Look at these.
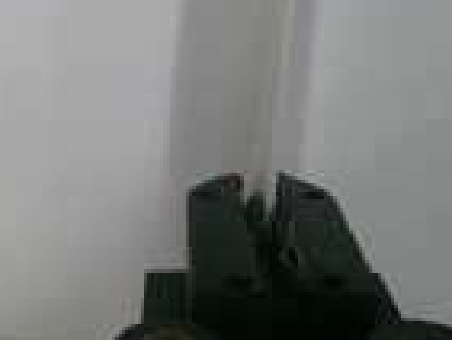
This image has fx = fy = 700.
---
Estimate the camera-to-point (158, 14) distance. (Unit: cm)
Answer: 14.7 cm
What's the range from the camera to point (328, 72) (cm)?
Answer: 15.1 cm
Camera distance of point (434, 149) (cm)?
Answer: 15.5 cm
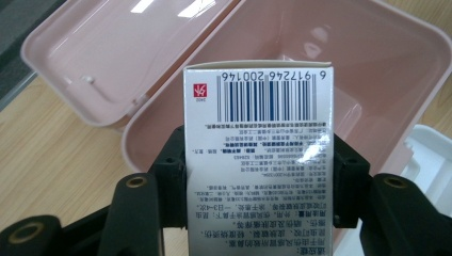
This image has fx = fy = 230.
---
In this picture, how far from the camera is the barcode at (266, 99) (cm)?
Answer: 8.0 cm
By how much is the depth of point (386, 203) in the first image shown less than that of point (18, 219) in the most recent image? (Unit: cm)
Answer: 13.0 cm
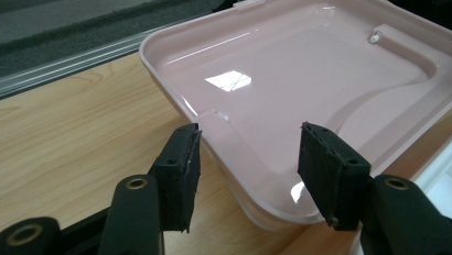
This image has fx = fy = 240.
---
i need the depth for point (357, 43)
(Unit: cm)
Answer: 21.6 cm
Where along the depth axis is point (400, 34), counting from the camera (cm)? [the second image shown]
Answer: 19.3 cm
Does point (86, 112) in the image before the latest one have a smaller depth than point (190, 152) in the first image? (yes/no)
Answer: No
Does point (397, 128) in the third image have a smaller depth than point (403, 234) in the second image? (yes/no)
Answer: No
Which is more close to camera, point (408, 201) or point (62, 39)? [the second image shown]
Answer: Point (408, 201)
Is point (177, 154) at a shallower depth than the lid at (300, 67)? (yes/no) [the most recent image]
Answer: Yes
